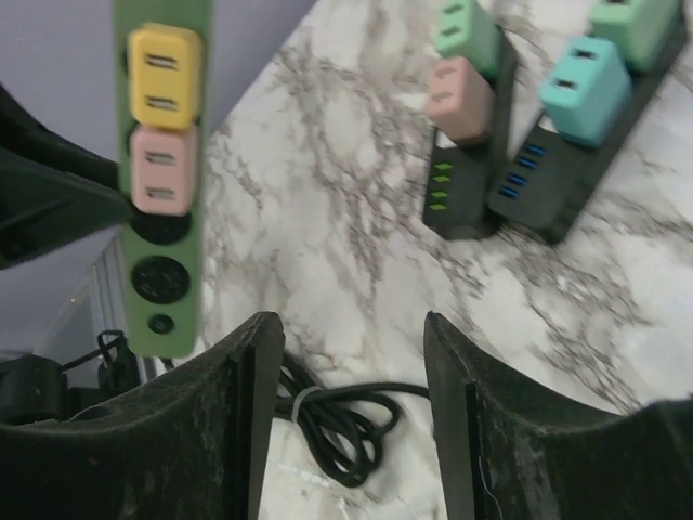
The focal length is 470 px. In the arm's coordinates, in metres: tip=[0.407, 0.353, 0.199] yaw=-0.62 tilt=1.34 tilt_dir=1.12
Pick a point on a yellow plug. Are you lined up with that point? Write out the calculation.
Yellow plug: at (165, 48)
Going straight down, the gripper lands at: (533, 390)
Gap right in the picture ≈ -0.072 m
Gap up in the picture ≈ 0.127 m
Picture right, in the arm's axes = (cos(yaw), sin(yaw)) = (cos(-0.62), sin(-0.62)) = (0.814, -0.581)
Picture up, in the arm's axes = (-sin(yaw), cos(yaw)) = (0.581, 0.814)
Move = gap right × picture right + gap up × picture up = -0.072 × (0.814, -0.581) + 0.127 × (0.581, 0.814) = (0.015, 0.145) m
New position = tip + move = (0.407, 0.353) + (0.015, 0.145) = (0.422, 0.498) m
Distance to move = √(0.015² + 0.145²) = 0.146 m
Lined up (within 0.02 m)? 0.146 ≥ 0.02, so no
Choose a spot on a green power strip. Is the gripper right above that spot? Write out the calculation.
Green power strip: at (162, 237)
Going straight down, the gripper lands at: (533, 390)
Gap right in the picture ≈ -0.169 m
Gap up in the picture ≈ 0.090 m
Picture right, in the arm's axes = (cos(yaw), sin(yaw)) = (cos(-0.62), sin(-0.62)) = (0.814, -0.581)
Picture up, in the arm's axes = (-sin(yaw), cos(yaw)) = (0.581, 0.814)
Move = gap right × picture right + gap up × picture up = -0.169 × (0.814, -0.581) + 0.090 × (0.581, 0.814) = (-0.085, 0.171) m
New position = tip + move = (0.407, 0.353) + (-0.085, 0.171) = (0.322, 0.524) m
Distance to move = √((-0.085)² + 0.171²) = 0.191 m
Lined up (within 0.02 m)? 0.191 ≥ 0.02, so no
